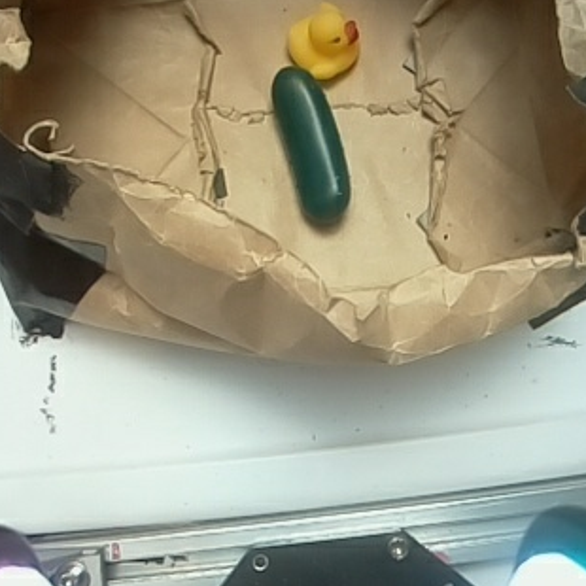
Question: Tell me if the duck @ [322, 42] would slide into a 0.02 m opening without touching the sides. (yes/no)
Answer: no

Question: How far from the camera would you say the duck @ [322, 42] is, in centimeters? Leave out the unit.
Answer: 29.3

